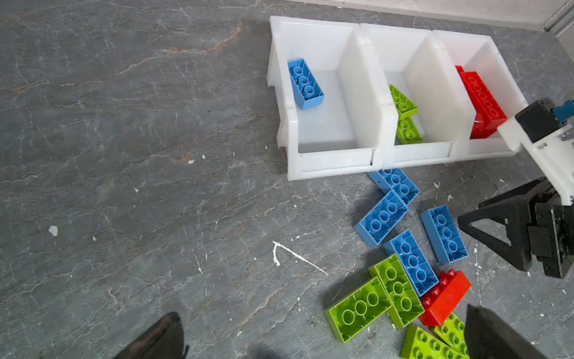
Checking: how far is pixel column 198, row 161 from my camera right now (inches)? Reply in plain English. Looking through the camera, pixel column 198, row 161 is about 13.8 inches away.
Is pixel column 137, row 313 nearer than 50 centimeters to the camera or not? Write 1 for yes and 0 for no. 1
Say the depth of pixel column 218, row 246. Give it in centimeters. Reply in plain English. In camera coordinates, pixel column 218, row 246 has a depth of 32.0 centimeters.
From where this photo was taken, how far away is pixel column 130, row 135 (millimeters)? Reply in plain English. In this image, the depth of pixel column 130, row 135 is roughly 351 millimeters.
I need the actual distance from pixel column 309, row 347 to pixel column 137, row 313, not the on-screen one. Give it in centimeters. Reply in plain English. The Euclidean distance from pixel column 309, row 347 to pixel column 137, row 313 measures 16.1 centimeters.
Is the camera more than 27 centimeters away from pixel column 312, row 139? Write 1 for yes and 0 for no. 1
